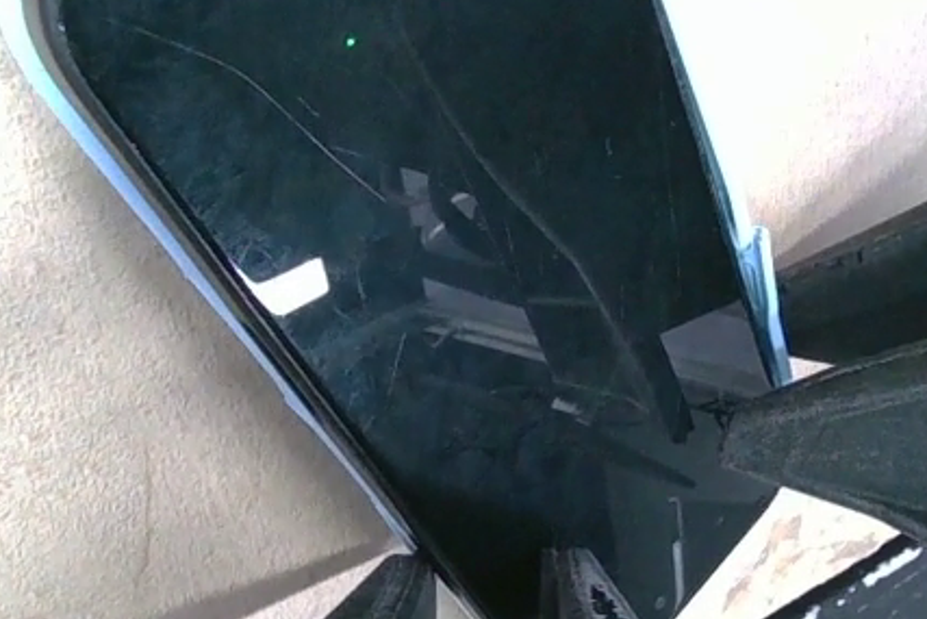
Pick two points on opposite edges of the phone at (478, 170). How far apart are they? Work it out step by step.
Real size ≈ 6.9 cm
Endpoints: (255, 349), (663, 22)
Size in pixels = √((663 - 255)² + (349 - 22)²) = 523 px
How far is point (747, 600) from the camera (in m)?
0.23
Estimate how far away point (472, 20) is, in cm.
11.1
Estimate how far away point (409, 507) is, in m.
0.14
